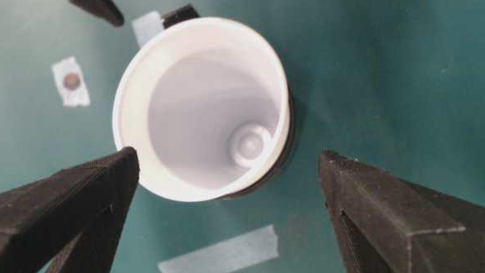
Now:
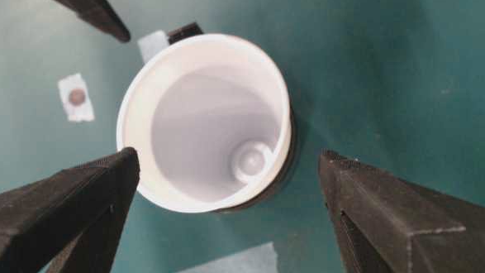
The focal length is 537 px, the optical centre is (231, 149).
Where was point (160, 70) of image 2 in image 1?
[156, 56]
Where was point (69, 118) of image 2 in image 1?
[65, 103]
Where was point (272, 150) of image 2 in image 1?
[271, 134]
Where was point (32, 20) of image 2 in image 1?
[24, 3]
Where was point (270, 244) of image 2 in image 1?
[270, 227]
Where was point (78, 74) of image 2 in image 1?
[72, 58]
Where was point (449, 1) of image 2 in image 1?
out of view
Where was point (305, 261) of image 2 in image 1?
[305, 244]
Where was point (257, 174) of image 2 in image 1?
[256, 158]
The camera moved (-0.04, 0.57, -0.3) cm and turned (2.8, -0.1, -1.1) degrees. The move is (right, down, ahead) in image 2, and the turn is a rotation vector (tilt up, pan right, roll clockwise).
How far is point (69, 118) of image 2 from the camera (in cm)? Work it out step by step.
Match in image 1: (65, 103)
Lens distortion: small
Corrected for the turn = (65, 103) rotated by (-2.8, 0.1, 1.1) degrees = (67, 126)
Shift in y = 126 − 118 = 8 px, too small to triangulate
Depth ≈ 32.9 cm
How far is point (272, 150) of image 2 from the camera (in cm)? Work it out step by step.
Match in image 1: (271, 134)
Lens distortion: small
Corrected for the turn = (271, 134) rotated by (-2.8, 0.1, 1.1) degrees = (272, 161)
Shift in y = 161 − 150 = 11 px
Pixels from centre = 161 − 149 = 12 px
Depth = (focal length × move down − pixels from centre × move ahead) ÷ shift = (537 × 0.57 − 12 × (-0.3)) ÷ 11 = (306.09 − (-3.6)) ÷ 11 = 309.69 ÷ 11 = 28.2 cm
